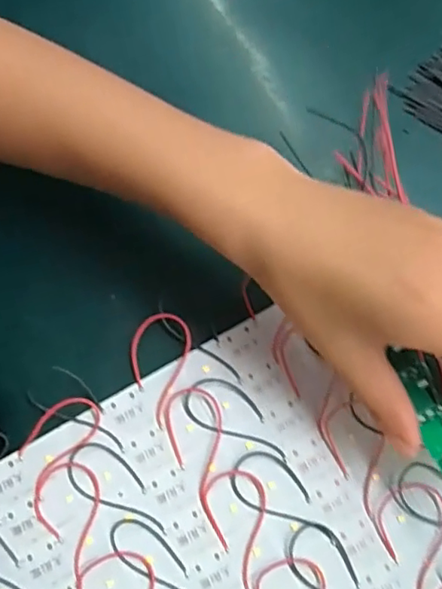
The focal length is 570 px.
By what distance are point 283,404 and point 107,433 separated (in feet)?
0.306

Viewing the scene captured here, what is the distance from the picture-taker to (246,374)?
0.302 m

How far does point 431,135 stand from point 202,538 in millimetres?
257

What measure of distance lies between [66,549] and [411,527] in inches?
6.80

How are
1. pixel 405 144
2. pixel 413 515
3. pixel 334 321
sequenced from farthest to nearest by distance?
pixel 405 144
pixel 413 515
pixel 334 321

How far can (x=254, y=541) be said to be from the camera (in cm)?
27.8

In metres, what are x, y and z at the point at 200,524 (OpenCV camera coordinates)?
(-0.010, 0.116, 0.284)

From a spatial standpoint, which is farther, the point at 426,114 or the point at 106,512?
the point at 426,114

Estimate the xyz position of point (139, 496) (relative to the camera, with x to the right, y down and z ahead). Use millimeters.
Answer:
(-41, 103, 290)

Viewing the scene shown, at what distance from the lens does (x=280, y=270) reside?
0.740 ft

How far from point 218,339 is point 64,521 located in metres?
0.121

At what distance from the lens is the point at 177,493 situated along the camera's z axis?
0.289m

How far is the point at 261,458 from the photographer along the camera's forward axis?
28.9 centimetres

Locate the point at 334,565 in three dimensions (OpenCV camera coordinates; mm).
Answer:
(56, 133, 272)

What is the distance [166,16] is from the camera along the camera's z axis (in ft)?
2.307

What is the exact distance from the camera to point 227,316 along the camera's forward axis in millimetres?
313

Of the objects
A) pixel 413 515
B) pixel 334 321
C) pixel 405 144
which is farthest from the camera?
pixel 405 144

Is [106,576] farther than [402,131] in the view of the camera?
No

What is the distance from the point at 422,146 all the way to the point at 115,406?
0.747 ft

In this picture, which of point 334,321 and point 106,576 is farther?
point 106,576

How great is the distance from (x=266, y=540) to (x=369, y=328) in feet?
0.430

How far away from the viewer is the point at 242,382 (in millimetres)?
302

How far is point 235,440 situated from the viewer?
0.292 m
